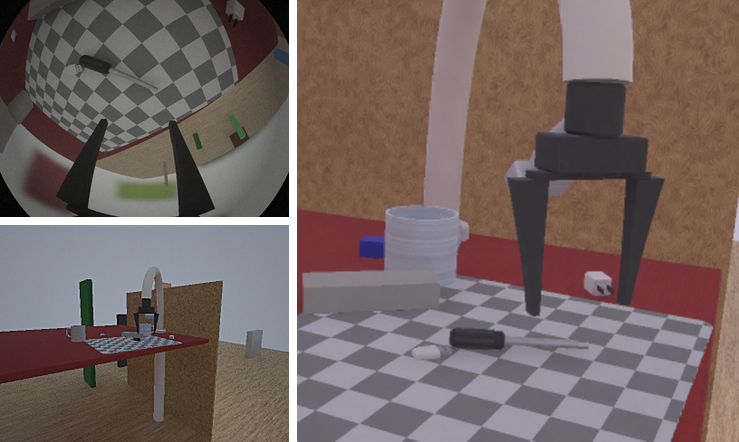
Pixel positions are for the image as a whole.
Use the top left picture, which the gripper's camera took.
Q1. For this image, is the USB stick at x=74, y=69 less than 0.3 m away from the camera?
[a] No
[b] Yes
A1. [b] Yes

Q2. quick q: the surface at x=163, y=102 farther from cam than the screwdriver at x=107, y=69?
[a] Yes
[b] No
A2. [a] Yes

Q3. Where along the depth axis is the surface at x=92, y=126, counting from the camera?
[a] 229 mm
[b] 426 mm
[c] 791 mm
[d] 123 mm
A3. [a] 229 mm

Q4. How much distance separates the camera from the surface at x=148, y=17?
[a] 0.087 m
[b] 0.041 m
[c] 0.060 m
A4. [a] 0.087 m

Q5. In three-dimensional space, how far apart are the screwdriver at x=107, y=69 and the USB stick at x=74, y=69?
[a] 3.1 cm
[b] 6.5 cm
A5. [b] 6.5 cm

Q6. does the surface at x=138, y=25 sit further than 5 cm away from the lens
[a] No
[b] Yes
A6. [b] Yes

